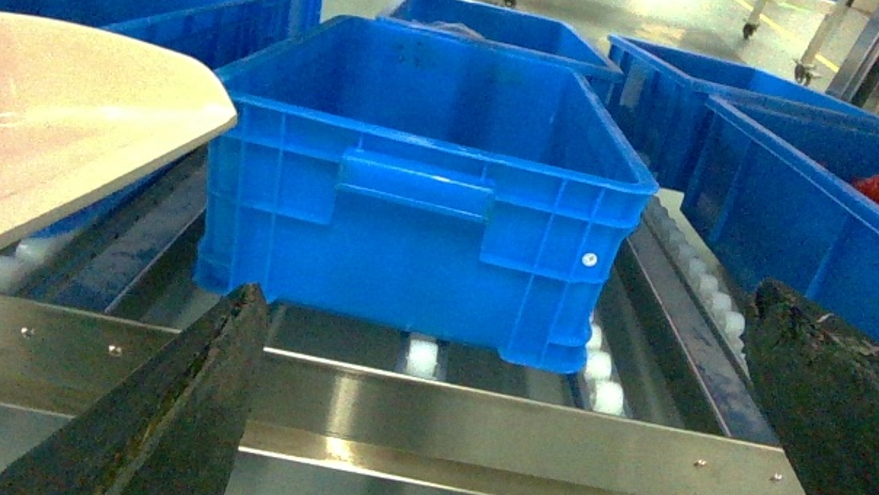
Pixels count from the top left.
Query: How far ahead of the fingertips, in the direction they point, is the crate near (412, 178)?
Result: 0.240 m
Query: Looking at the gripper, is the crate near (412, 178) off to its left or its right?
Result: left
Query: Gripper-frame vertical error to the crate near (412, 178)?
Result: 0.119 m down
